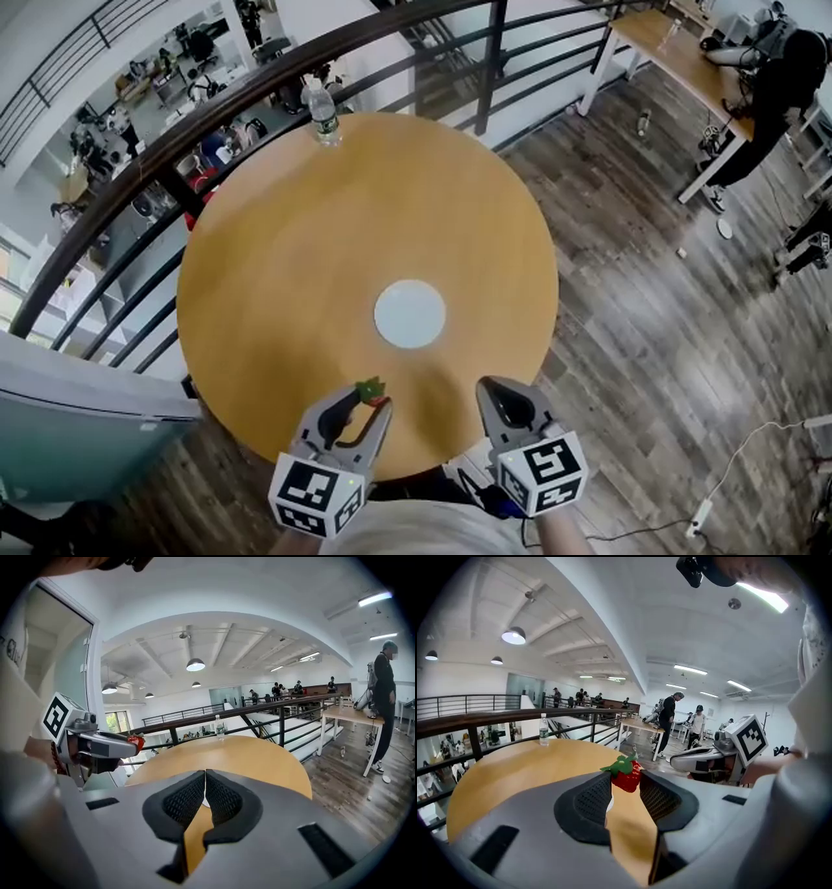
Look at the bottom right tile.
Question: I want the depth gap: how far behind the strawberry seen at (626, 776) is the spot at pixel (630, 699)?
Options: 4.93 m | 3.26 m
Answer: 4.93 m

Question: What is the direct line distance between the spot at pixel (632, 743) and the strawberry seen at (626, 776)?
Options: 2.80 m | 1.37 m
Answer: 2.80 m

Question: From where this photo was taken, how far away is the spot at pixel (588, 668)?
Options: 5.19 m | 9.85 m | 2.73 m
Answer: 5.19 m

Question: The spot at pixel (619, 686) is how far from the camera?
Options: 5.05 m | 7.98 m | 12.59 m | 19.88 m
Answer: 5.05 m

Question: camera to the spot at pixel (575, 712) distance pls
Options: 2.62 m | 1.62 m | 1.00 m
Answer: 1.00 m

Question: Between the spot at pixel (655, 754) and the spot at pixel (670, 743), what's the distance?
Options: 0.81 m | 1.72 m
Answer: 1.72 m

